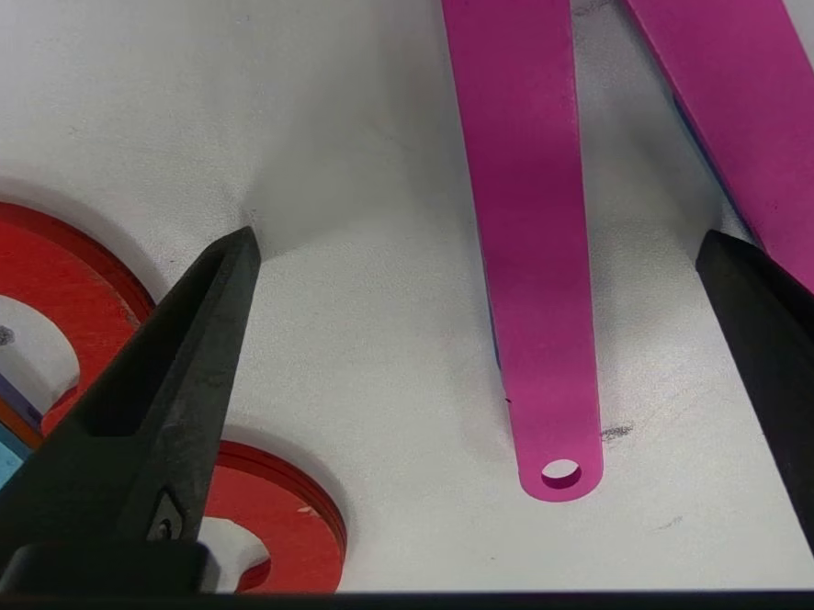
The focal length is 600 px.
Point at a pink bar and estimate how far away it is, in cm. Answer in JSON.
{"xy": [507, 6], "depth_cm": 9.6}
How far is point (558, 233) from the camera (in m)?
0.11
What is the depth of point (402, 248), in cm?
12.5
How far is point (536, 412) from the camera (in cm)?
13.4
